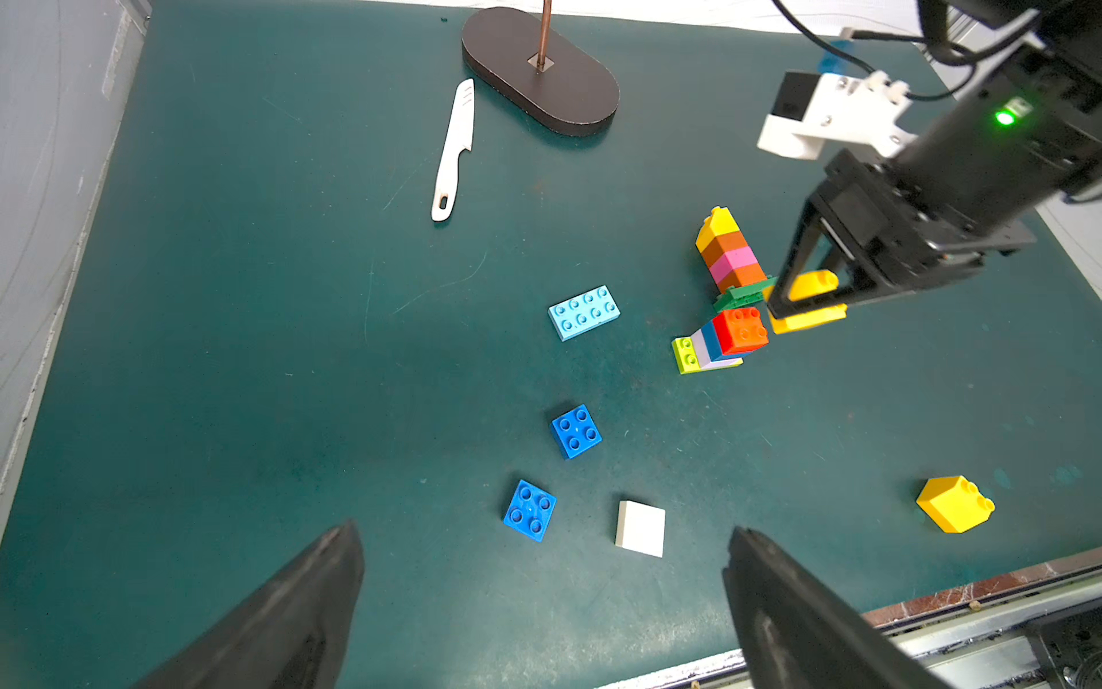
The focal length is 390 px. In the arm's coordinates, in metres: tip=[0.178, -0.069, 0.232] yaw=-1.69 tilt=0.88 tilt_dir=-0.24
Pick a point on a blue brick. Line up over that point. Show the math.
Blue brick: pixel (530, 511)
Spot straight below the gripper: (504, 525)
Error right in the image ≈ 0.019 m
Error up in the image ≈ 0.008 m
Image right, in the arm's axes = (cos(yaw), sin(yaw)) = (cos(-1.69), sin(-1.69)) = (-0.119, -0.993)
Image up, in the arm's axes = (-sin(yaw), cos(yaw)) = (0.993, -0.119)
Move = error right × image right + error up × image up = 0.019 × (-0.119, -0.993) + 0.008 × (0.993, -0.119) = (0.006, -0.020) m
New position = tip + move = (0.178, -0.069) + (0.006, -0.020) = (0.184, -0.089) m
Distance to move = √(0.006² + (-0.020)²) = 0.021 m
Lined up before moving (within 0.02 m)? 0.021 ≥ 0.02, so no
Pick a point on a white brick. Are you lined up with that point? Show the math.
White brick: pixel (640, 527)
Spot straight below the gripper: (504, 525)
Error right in the image ≈ 0.105 m
Error up in the image ≈ -0.003 m
Image right, in the arm's axes = (cos(yaw), sin(yaw)) = (cos(-1.69), sin(-1.69)) = (-0.119, -0.993)
Image up, in the arm's axes = (-sin(yaw), cos(yaw)) = (0.993, -0.119)
Move = error right × image right + error up × image up = 0.105 × (-0.119, -0.993) + (-0.003) × (0.993, -0.119) = (-0.015, -0.104) m
New position = tip + move = (0.178, -0.069) + (-0.015, -0.104) = (0.163, -0.173) m
Distance to move = √((-0.015)² + (-0.104)²) = 0.105 m
Lined up (within 0.02 m)? 0.105 ≥ 0.02, so no
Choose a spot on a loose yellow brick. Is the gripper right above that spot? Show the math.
Loose yellow brick: pixel (954, 504)
Spot straight below the gripper: (504, 525)
Error right in the image ≈ 0.385 m
Error up in the image ≈ 0.011 m
Image right, in the arm's axes = (cos(yaw), sin(yaw)) = (cos(-1.69), sin(-1.69)) = (-0.119, -0.993)
Image up, in the arm's axes = (-sin(yaw), cos(yaw)) = (0.993, -0.119)
Move = error right × image right + error up × image up = 0.385 × (-0.119, -0.993) + 0.011 × (0.993, -0.119) = (-0.035, -0.384) m
New position = tip + move = (0.178, -0.069) + (-0.035, -0.384) = (0.143, -0.453) m
Distance to move = √((-0.035)² + (-0.384)²) = 0.386 m
Lined up (within 0.02 m)? 0.386 ≥ 0.02, so no
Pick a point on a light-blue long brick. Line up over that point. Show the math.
Light-blue long brick: pixel (584, 312)
Spot straight below the gripper: (504, 525)
Error right in the image ≈ 0.069 m
Error up in the image ≈ 0.171 m
Image right, in the arm's axes = (cos(yaw), sin(yaw)) = (cos(-1.69), sin(-1.69)) = (-0.119, -0.993)
Image up, in the arm's axes = (-sin(yaw), cos(yaw)) = (0.993, -0.119)
Move = error right × image right + error up × image up = 0.069 × (-0.119, -0.993) + 0.171 × (0.993, -0.119) = (0.162, -0.089) m
New position = tip + move = (0.178, -0.069) + (0.162, -0.089) = (0.340, -0.158) m
Distance to move = √(0.162² + (-0.089)²) = 0.185 m
Lined up before moving (within 0.02 m)? 0.185 ≥ 0.02, so no
